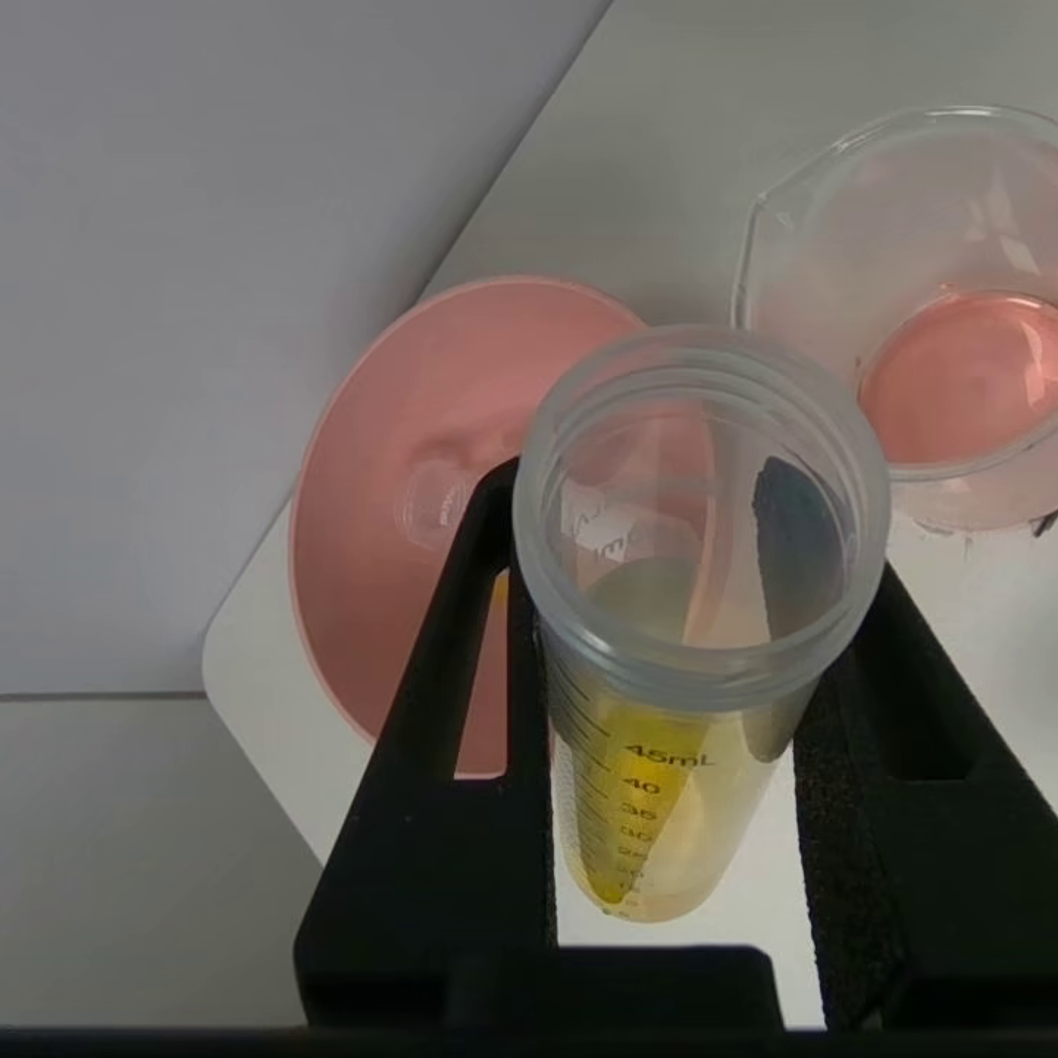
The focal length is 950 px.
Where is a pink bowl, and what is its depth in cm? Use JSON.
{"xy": [423, 423], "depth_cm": 33.4}
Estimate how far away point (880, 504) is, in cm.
9.2
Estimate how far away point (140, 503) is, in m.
0.363
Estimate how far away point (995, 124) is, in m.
0.191
